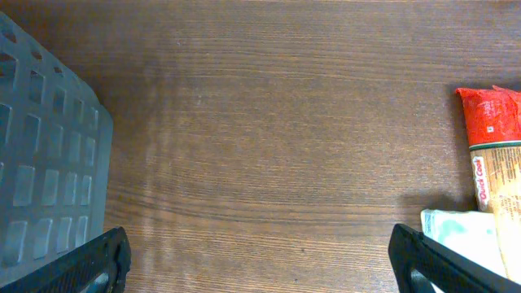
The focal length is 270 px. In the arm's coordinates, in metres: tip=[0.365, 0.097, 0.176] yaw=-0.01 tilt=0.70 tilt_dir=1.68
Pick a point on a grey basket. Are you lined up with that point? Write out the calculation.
Grey basket: at (54, 118)
Going straight down, the gripper lands at: (277, 221)
Error right in the picture ≈ -0.177 m
Error up in the picture ≈ 0.081 m
Picture right, in the arm's axes = (cos(yaw), sin(yaw)) = (cos(-0.01), sin(-0.01)) = (1.000, -0.010)
Picture up, in the arm's axes = (-sin(yaw), cos(yaw)) = (0.010, 1.000)
Move = error right * picture right + error up * picture up = -0.177 * (1.000, -0.010) + 0.081 * (0.010, 1.000) = (-0.176, 0.083) m
Goal = tip + move = (0.365, 0.097) + (-0.176, 0.083) = (0.189, 0.180) m
Length of the move = sqrt((-0.176)^2 + 0.083^2) = 0.195 m
Lined up (within 0.02 m)? 0.195 >= 0.02, so no
